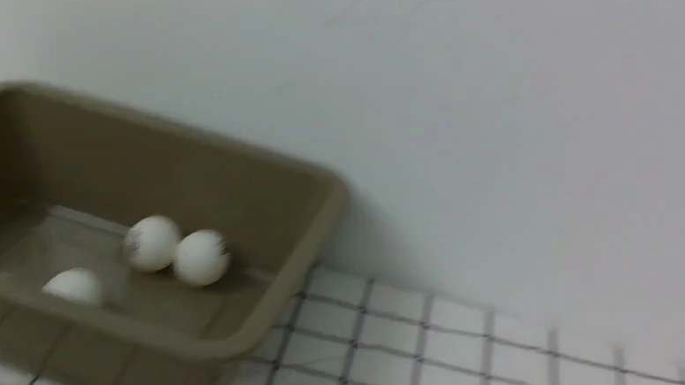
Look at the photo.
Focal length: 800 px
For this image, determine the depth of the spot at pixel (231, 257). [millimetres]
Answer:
633 mm
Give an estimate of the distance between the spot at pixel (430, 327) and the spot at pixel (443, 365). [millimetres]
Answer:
43 mm
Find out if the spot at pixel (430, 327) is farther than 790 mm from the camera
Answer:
no
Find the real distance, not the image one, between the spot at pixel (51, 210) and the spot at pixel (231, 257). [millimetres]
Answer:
160 mm
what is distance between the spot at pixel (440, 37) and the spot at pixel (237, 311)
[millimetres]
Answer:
241 mm
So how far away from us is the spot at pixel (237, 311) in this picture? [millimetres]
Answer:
586 mm
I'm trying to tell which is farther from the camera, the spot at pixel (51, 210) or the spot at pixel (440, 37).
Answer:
the spot at pixel (51, 210)
